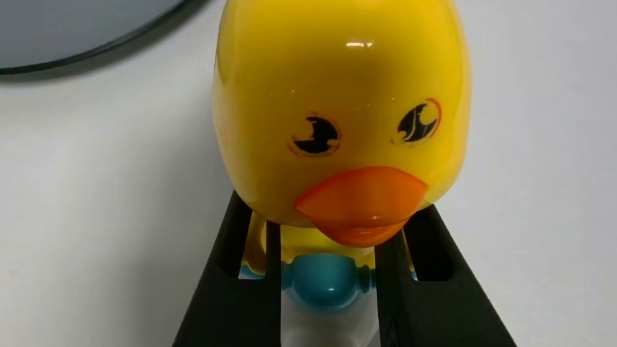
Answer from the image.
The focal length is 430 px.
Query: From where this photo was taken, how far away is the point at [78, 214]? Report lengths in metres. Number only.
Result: 0.17
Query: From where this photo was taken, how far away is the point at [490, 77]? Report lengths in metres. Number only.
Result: 0.21
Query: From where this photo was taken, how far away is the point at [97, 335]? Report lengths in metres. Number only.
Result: 0.15
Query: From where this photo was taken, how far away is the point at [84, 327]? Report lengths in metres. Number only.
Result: 0.16
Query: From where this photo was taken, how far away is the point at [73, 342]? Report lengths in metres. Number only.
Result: 0.15
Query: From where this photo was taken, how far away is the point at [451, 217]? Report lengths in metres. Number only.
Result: 0.18
